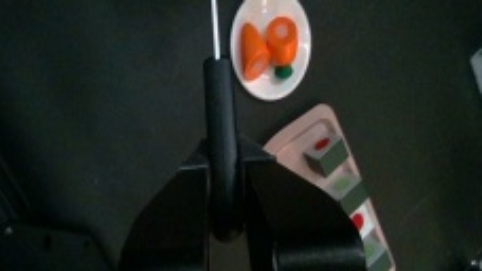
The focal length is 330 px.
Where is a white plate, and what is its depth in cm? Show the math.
Location: (261, 7)
Edges: (231, 44), (309, 44)
Size in pixels = 309 − 231 = 78 px
Physical size ≈ 9.4 cm
Depth = focal length × physical size ÷ size in pixels = 330 × 9.4 ÷ 78 = 39.8 cm
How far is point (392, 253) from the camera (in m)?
0.436
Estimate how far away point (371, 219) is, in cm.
41.0
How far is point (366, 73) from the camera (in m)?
0.411
